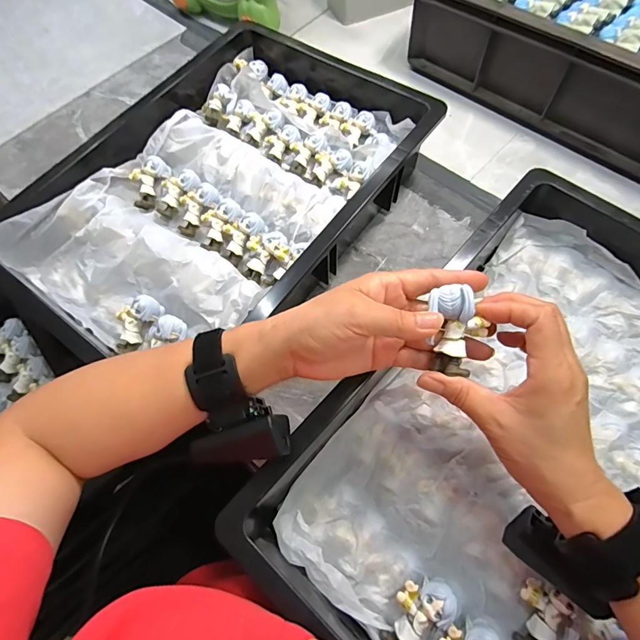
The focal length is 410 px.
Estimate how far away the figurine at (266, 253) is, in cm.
42.4
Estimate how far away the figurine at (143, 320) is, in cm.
39.8
